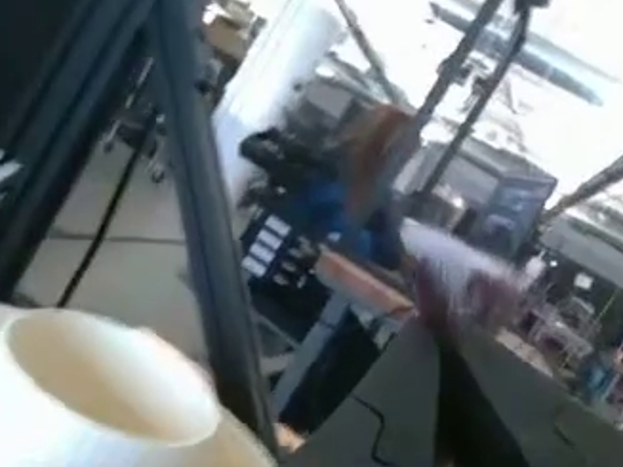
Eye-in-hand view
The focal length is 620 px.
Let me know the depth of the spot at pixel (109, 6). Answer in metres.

roughly 0.32 m

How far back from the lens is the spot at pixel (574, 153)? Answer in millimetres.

roughly 3640 mm

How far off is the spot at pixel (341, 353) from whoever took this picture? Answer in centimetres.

roughly 184 cm

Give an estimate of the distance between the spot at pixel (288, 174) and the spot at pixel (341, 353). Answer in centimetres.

roughly 65 cm

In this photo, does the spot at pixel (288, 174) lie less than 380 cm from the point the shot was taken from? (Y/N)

Y

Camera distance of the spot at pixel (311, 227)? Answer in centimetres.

roughly 207 cm

